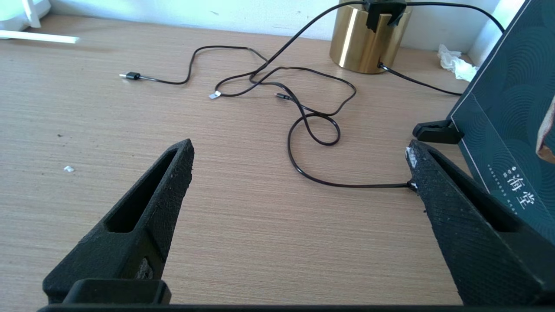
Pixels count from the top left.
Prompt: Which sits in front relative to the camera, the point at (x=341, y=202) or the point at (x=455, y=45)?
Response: the point at (x=341, y=202)

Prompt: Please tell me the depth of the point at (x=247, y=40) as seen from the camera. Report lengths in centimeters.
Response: 56.0cm

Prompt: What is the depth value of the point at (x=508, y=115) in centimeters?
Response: 32.0cm

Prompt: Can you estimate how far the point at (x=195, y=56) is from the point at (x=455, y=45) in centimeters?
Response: 51.8cm

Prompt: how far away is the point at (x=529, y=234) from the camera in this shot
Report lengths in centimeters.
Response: 6.9cm

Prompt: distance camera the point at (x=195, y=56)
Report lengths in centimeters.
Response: 50.9cm

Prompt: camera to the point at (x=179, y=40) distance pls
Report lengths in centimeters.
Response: 54.2cm

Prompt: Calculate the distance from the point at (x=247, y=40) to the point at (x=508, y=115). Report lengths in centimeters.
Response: 44.5cm

